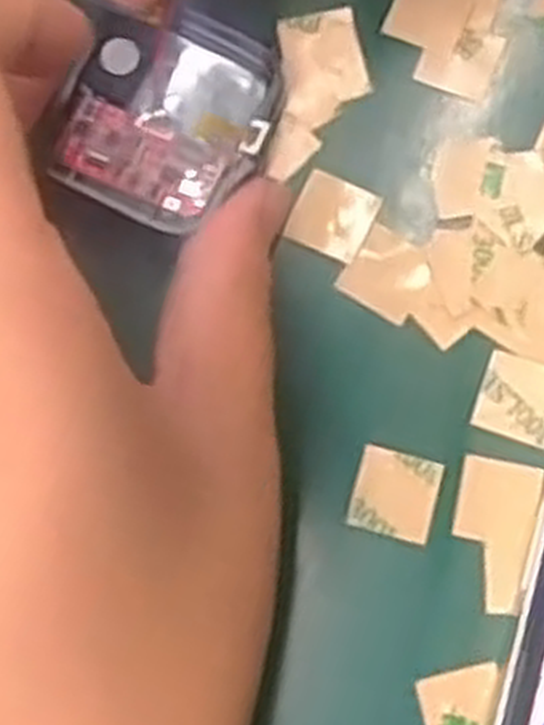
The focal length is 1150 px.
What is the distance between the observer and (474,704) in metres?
0.213

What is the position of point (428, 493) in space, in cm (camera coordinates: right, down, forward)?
(2.9, 2.4, 21.7)

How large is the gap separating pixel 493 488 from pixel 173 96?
0.096 metres

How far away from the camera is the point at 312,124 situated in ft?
0.737

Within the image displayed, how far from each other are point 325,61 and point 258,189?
35 millimetres

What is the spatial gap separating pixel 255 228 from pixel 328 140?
30 millimetres

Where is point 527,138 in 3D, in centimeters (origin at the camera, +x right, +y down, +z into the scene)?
(5.0, -4.4, 22.2)

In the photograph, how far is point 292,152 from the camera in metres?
0.224

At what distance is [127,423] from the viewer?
0.159m

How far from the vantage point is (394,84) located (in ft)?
0.740

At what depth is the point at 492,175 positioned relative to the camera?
22.1cm

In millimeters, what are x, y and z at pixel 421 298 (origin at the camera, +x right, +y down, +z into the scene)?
(29, -12, 220)

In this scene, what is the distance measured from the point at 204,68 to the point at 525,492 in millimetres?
101

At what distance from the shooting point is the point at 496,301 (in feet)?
0.716

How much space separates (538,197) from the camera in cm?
22.0

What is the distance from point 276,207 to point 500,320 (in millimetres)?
48

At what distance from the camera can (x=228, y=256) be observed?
20.3 cm
